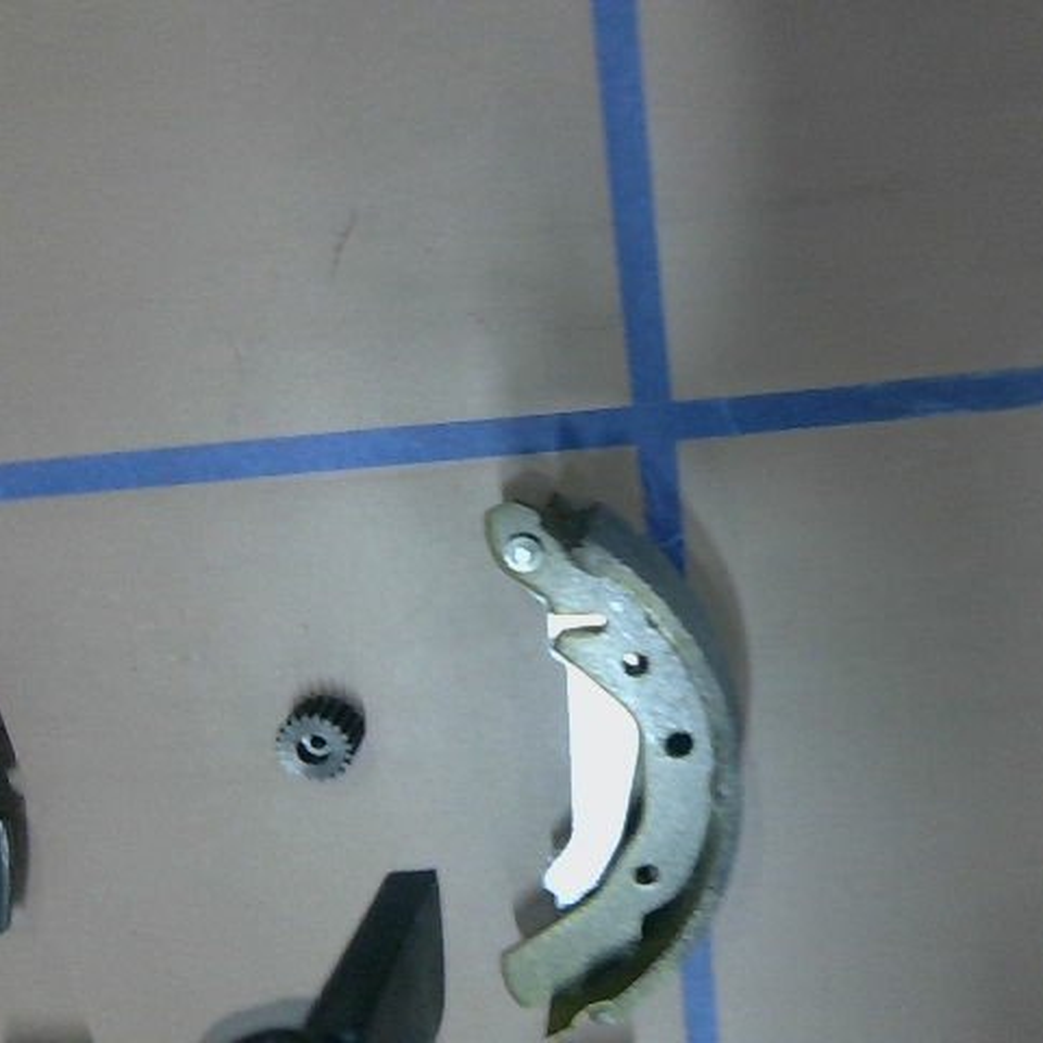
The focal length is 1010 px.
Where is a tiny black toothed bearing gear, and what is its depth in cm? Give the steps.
Pixel: (322, 729)
Edges: (298, 773), (343, 697)
Span in the image = √((343 - 298)² + (773 - 697)²) = 88 px
Physical span ≈ 2.4 cm
Depth = focal length × physical span / span in the image = 1010 × 2.4 / 88 = 27.5 cm
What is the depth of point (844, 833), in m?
0.294
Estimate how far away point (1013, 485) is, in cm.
25.9
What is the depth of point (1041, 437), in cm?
25.5
